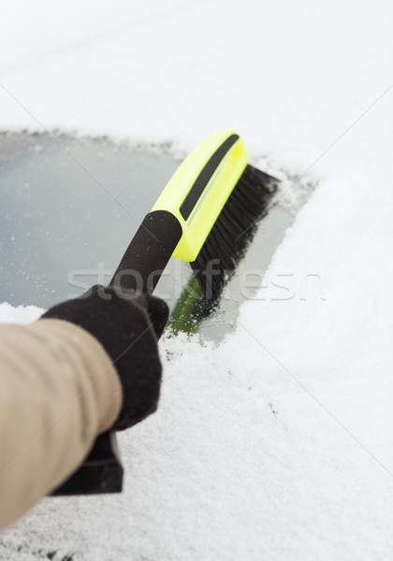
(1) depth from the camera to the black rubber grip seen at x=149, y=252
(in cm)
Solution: About 72.6 centimetres from the camera.
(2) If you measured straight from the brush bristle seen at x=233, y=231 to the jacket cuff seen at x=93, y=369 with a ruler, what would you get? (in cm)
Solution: approx 41.0 centimetres
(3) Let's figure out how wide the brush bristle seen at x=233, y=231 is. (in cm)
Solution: About 5.0 centimetres, judging by the image.
